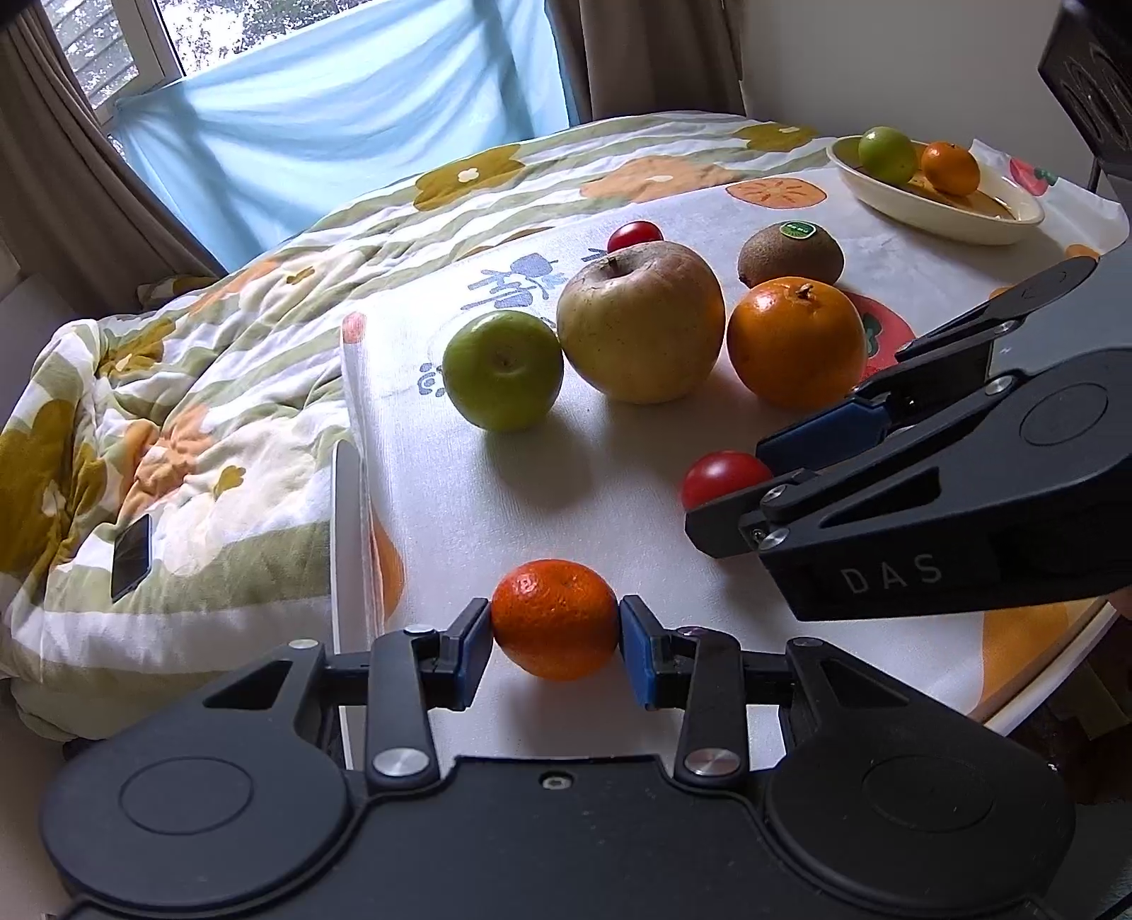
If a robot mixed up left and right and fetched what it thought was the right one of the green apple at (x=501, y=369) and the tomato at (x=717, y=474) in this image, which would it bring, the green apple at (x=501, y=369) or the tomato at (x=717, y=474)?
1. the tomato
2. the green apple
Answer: 2
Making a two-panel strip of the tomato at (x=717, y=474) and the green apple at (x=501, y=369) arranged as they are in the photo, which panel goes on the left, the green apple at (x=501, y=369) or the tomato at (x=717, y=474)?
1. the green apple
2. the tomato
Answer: 1
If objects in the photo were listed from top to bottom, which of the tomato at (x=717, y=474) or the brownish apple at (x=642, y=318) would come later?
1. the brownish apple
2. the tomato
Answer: 2
